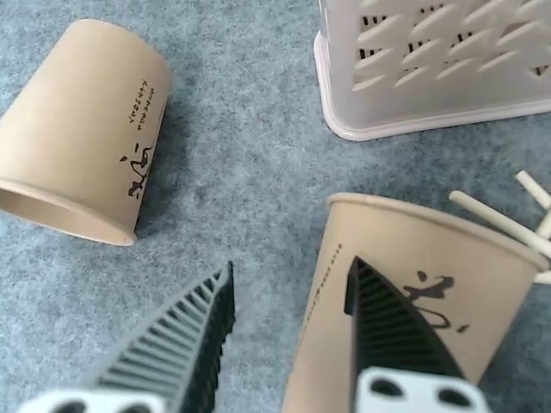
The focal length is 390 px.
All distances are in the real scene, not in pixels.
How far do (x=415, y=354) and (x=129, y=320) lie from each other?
0.463 ft

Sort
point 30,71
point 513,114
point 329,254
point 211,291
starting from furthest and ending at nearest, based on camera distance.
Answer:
point 30,71
point 513,114
point 329,254
point 211,291

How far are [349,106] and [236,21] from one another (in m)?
0.09

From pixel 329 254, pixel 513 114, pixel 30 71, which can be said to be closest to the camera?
pixel 329 254

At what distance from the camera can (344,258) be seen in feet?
0.41

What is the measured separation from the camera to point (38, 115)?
0.14 meters

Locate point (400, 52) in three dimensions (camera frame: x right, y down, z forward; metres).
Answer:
(0.039, -0.049, 0.123)

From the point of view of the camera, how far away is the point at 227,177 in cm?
18.7

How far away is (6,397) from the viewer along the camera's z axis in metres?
0.18

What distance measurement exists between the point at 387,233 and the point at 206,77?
133mm

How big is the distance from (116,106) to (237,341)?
0.363ft

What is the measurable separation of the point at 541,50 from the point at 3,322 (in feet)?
0.83

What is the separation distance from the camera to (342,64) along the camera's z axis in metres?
0.13

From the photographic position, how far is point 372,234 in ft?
0.39

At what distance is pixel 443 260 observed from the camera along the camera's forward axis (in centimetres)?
10.8

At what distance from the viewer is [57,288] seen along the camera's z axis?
7.48 inches

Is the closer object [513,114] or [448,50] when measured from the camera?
[448,50]

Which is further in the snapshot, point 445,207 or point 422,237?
point 445,207

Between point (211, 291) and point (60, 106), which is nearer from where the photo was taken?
point (211, 291)

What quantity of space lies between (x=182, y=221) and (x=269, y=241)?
43 mm

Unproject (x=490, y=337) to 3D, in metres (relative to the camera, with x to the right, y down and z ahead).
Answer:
(0.061, 0.037, 0.111)

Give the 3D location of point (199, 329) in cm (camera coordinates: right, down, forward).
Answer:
(-1.8, 2.9, 9.3)

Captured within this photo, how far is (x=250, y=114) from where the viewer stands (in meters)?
0.19
